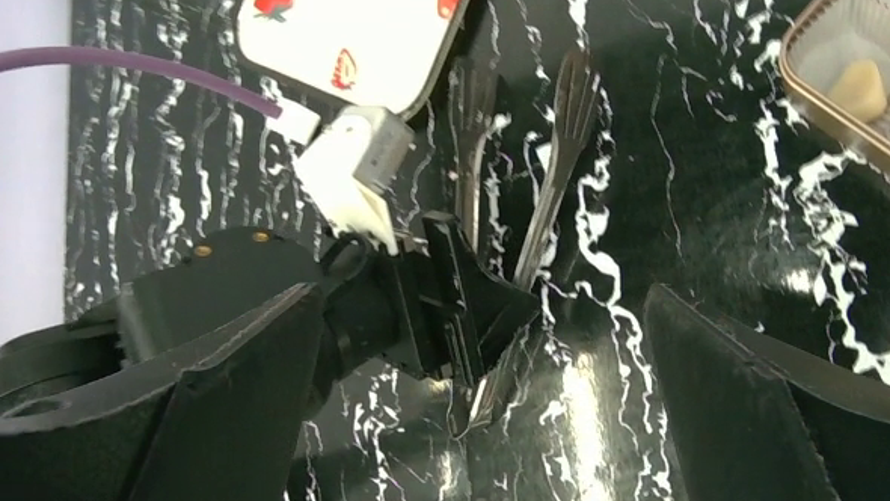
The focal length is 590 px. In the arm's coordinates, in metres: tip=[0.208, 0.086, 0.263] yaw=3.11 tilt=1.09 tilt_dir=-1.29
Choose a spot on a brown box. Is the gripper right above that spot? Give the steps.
Brown box: pixel (860, 136)
Going straight down, the gripper lands at: (695, 301)
Error right in the image ≈ 0.094 m
Error up in the image ≈ 0.080 m
Image right, in the arm's axes = (cos(yaw), sin(yaw)) = (cos(3.11), sin(3.11)) = (-1.000, 0.032)
Image up, in the arm's axes = (-sin(yaw), cos(yaw)) = (-0.032, -1.000)
Move = error right · image right + error up · image up = 0.094 · (-1.000, 0.032) + 0.080 · (-0.032, -1.000) = (-0.097, -0.077) m
Target = tip + move = (0.208, 0.086) + (-0.097, -0.077) = (0.111, 0.009) m
Length of the move = √((-0.097)² + (-0.077)²) = 0.124 m
Lined up (within 0.02 m)? 0.124 ≥ 0.02, so no
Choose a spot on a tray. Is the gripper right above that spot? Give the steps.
Tray: pixel (353, 18)
Going straight down, the gripper lands at: (695, 301)
Error right in the image ≈ -0.279 m
Error up in the image ≈ 0.253 m
Image right, in the arm's axes = (cos(yaw), sin(yaw)) = (cos(3.11), sin(3.11)) = (-1.000, 0.032)
Image up, in the arm's axes = (-sin(yaw), cos(yaw)) = (-0.032, -1.000)
Move = error right · image right + error up · image up = -0.279 · (-1.000, 0.032) + 0.253 · (-0.032, -1.000) = (0.271, -0.262) m
Target = tip + move = (0.208, 0.086) + (0.271, -0.262) = (0.479, -0.176) m
Length of the move = √(0.271² + (-0.262)²) = 0.377 m
Lined up (within 0.02 m)? 0.377 ≥ 0.02, so no
